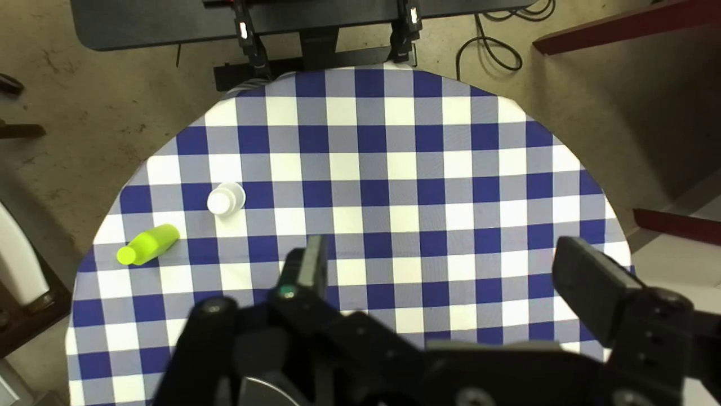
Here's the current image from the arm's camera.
Query: From the camera, how far is the surface at (553, 109)?
Result: 1.437m
Query: I want to know how far the surface at (129, 219) is from the camera.
Result: 0.596m
Query: The surface at (572, 177): less than 0.3m from camera? Answer yes or no.
Result: No
Query: What is the direct line distance between the surface at (572, 177) and the surface at (129, 219)?
Result: 0.674m
Query: which is nearer, the surface at (671, 242) or the surface at (232, 252)
Result: The surface at (232, 252)
Query: Now find how far the surface at (671, 242) is from the surface at (513, 366).
Result: 1.620m
